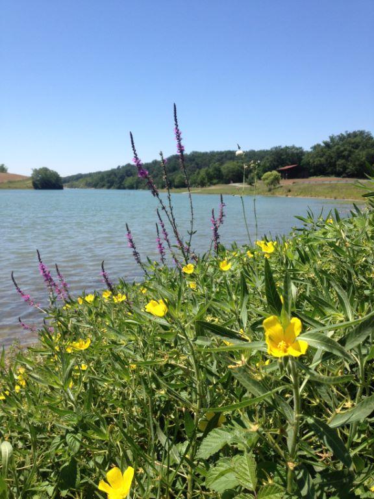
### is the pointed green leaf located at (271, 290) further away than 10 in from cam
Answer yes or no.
Yes

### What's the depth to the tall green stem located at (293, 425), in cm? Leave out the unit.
54.0

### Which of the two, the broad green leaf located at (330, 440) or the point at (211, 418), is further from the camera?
point at (211, 418)

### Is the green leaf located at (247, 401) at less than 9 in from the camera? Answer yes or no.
No

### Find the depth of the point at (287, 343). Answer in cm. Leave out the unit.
50.9

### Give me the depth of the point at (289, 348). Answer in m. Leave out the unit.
0.497

